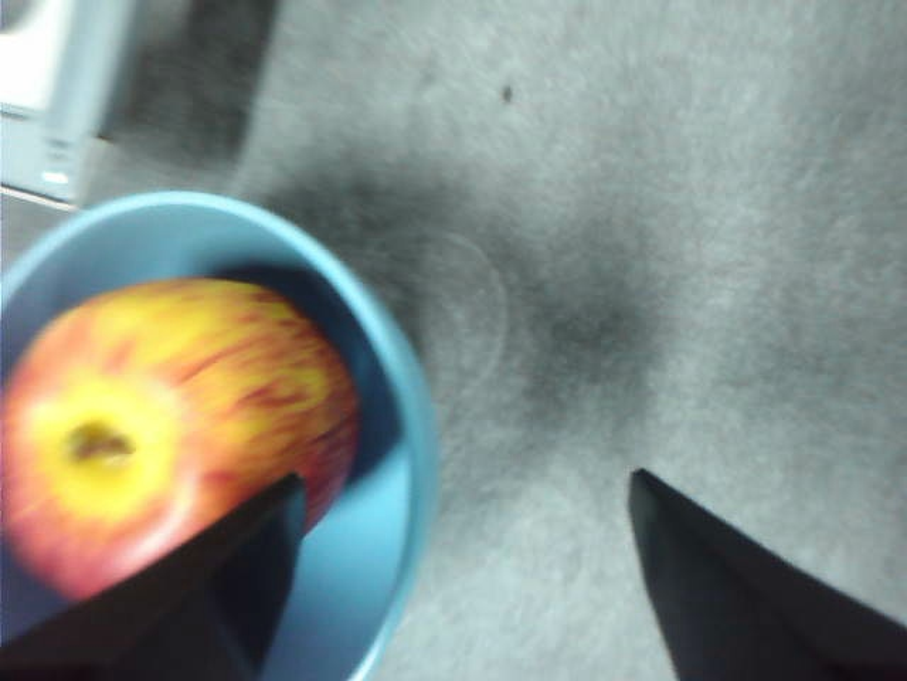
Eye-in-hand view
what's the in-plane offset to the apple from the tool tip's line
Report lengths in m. left by 0.058, then up by 0.017
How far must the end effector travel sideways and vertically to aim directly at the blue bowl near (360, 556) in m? left by 0.027, then down by 0.036
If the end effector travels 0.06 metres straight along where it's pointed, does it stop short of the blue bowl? No
